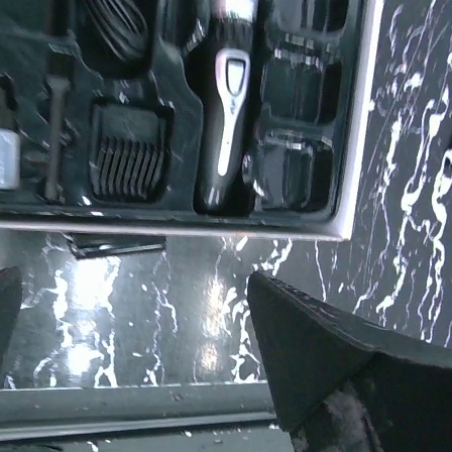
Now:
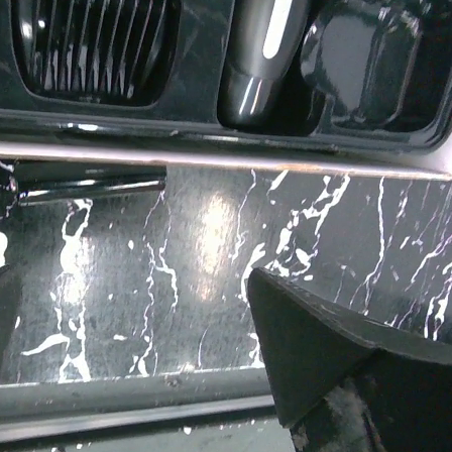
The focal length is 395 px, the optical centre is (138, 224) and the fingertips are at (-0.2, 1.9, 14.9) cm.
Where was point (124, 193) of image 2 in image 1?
[139, 252]
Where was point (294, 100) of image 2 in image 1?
[239, 197]
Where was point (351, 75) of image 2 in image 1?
[274, 181]
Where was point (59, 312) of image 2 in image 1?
[96, 334]
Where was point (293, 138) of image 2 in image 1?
[241, 218]
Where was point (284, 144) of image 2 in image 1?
[235, 222]
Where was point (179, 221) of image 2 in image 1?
[175, 272]
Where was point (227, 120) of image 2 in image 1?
[200, 209]
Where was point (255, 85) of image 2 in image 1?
[216, 189]
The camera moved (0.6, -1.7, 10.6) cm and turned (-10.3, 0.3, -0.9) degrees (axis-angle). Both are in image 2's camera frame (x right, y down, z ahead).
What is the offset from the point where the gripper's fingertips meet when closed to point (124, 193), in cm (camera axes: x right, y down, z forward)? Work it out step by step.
In image 1: (139, 252)
Lens distortion: small, but the point shifts too little to triangulate reliably
Depth by eye ≈ 18.5 cm
Right of the camera = (x - centre x) · depth / focal length = (124 - 138) · 18.5 / 395 = -0.7 cm
Down from the camera = (y - centre y) · depth / focal length = (193 - 224) · 18.5 / 395 = -1.5 cm
Offset = (right, down, depth) - fingertips = (-0.7, -1.5, 18.5) - (-0.2, 1.9, 14.9) = (-0.5, -3.4, 3.6) cm
If I closed now, would that point be between the fingertips? no
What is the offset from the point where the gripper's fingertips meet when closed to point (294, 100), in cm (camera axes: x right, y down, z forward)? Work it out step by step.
In image 1: (239, 197)
Lens distortion: small
Without the rotation = (239, 197) rotated by (10.3, -0.3, 0.9) degrees = (241, 126)
Parallax in x = 241 - 294 = -53 px
Pixels from centre = 241 - 138 = 103 px
Depth = (focal length · move right - pixels from centre · move ahead) / parallax = (395 · 0.6 - 103 · 10.6) / (-53) = (237 - 1091.8) / (-53) = -854.8 / (-53) = 16.1 cm
Right of the camera = (x - centre x) · depth / focal length = (294 - 138) · 16.1 / 395 = 6.4 cm
Down from the camera = (y - centre y) · depth / focal length = (100 - 224) · 16.1 / 395 = -5.1 cm
Offset = (right, down, depth) - fingertips = (6.4, -5.1, 16.1) - (-0.2, 1.9, 14.9) = (6.6, -7.0, 1.2) cm
If I closed now, would that point be between the fingertips? no
